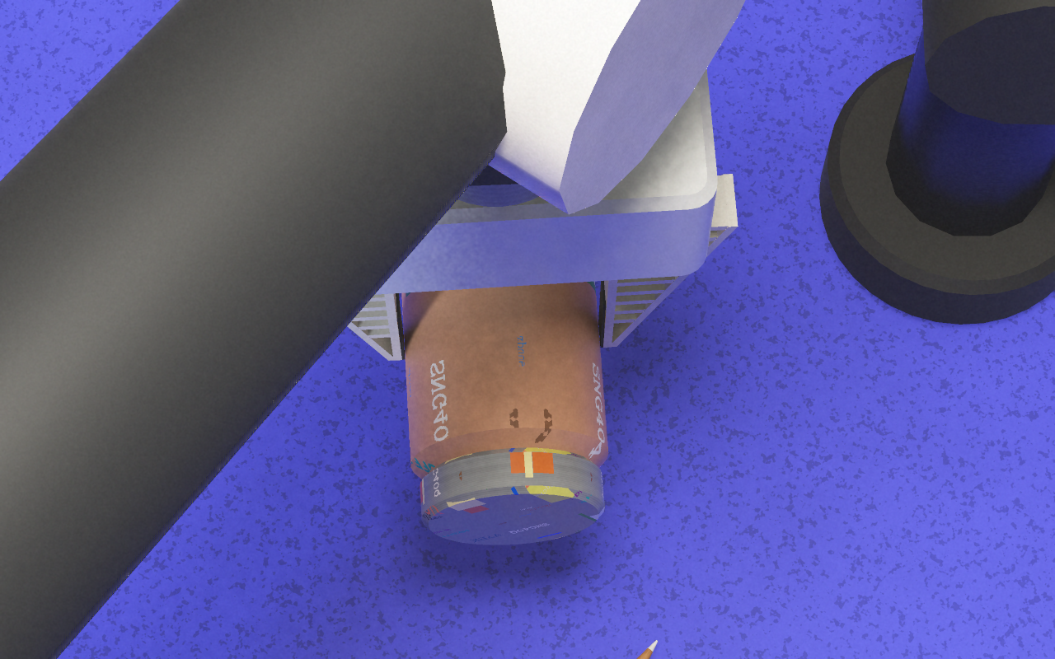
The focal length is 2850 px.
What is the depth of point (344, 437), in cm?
105.0
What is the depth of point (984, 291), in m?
1.043
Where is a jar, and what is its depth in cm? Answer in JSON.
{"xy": [506, 411], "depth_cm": 88.2}
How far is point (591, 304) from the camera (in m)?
0.916
